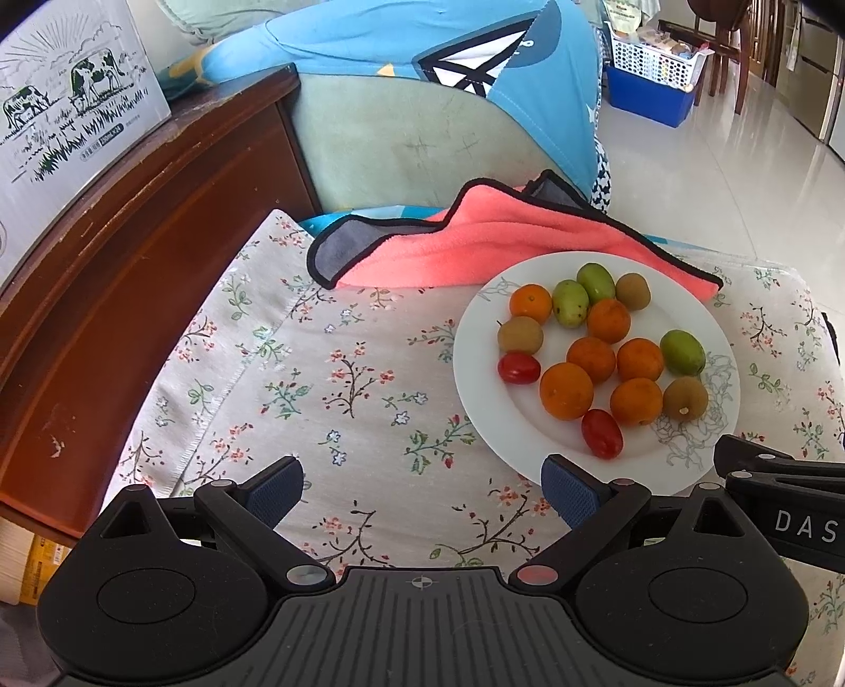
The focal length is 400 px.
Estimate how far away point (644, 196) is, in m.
0.907
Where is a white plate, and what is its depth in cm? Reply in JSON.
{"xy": [667, 454], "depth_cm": 19.8}
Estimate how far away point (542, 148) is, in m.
0.305
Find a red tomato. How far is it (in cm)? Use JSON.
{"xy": [602, 435], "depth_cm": 20.3}
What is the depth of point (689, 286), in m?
0.263
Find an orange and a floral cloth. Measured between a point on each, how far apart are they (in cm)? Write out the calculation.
Orange: pixel (564, 384), depth ≈ 21.4 cm
Floral cloth: pixel (341, 380), depth ≈ 27.6 cm
Difference in the image plane ≈ 13.8 cm
Depth difference = 27.6 - 21.4 = 6.2 cm
Straight-line distance = sqrt(difference in the image plane^2 + depth difference^2) = sqrt(13.8^2 + 6.2^2) = 15.1 cm
